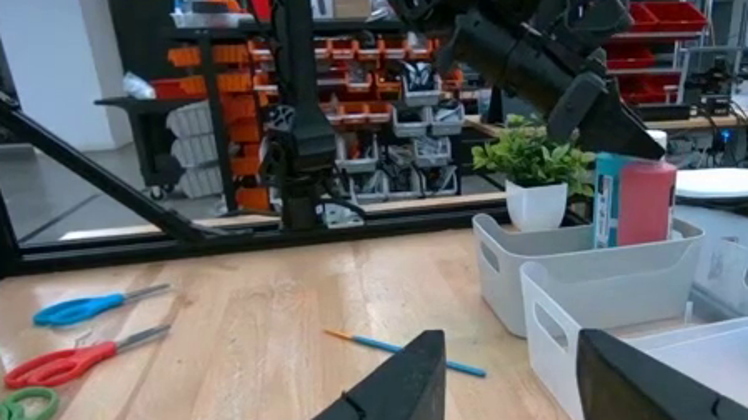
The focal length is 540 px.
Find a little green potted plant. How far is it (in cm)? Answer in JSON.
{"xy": [542, 164], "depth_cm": 71.7}
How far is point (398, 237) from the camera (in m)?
0.763
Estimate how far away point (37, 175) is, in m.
4.156
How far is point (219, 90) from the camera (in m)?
2.596
